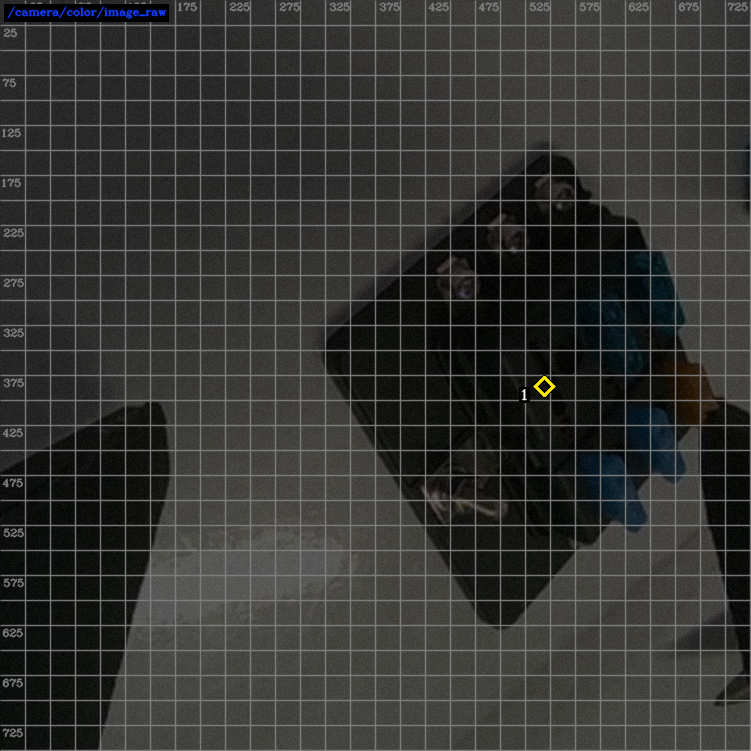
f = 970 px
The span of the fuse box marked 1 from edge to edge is 7 centimeters.
